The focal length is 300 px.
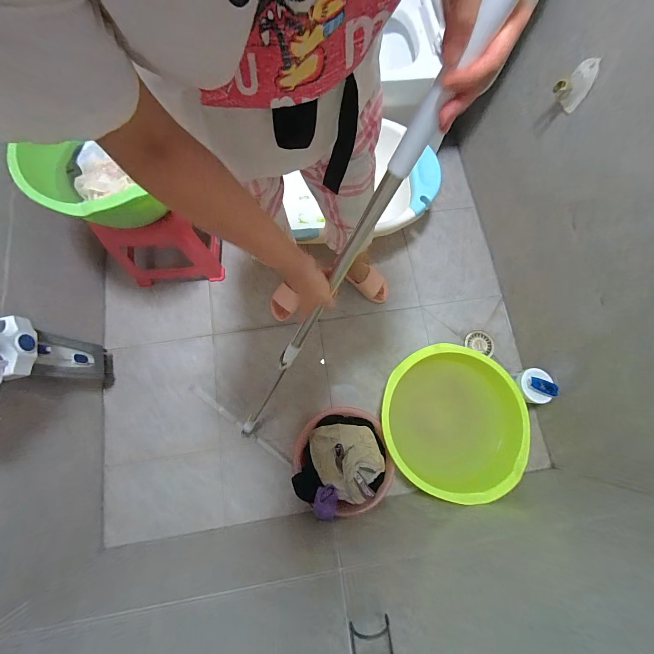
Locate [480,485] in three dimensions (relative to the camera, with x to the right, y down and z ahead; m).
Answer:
(0.467, 0.480, 0.904)

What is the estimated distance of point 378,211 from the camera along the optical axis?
359 millimetres

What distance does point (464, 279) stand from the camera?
1.162m

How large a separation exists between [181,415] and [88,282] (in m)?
0.578

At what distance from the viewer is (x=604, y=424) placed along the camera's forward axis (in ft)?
2.714

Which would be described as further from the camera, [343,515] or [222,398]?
[222,398]

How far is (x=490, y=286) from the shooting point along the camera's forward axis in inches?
45.37

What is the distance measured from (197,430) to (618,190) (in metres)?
1.381

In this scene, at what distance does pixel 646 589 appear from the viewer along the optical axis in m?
0.646

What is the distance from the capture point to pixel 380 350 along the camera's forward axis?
3.603 ft

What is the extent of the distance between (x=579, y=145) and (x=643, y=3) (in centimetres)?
25.1

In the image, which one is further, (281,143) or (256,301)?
(256,301)

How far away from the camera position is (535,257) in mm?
1019

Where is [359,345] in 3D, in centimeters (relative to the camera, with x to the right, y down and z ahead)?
(12.0, 6.8, 109.8)

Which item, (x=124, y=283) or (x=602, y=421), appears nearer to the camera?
(x=602, y=421)

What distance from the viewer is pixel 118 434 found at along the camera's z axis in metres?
1.022

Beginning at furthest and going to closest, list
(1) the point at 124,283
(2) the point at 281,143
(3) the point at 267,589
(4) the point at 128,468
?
(1) the point at 124,283
(4) the point at 128,468
(3) the point at 267,589
(2) the point at 281,143

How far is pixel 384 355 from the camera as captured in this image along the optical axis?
1.093 meters

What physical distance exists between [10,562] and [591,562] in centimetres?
139.4

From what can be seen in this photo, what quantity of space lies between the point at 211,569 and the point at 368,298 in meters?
0.974

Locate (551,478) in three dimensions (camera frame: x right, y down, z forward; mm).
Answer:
(749, 505, 992)

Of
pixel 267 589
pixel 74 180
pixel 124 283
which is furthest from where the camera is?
pixel 124 283

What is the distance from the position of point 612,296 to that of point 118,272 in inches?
61.16
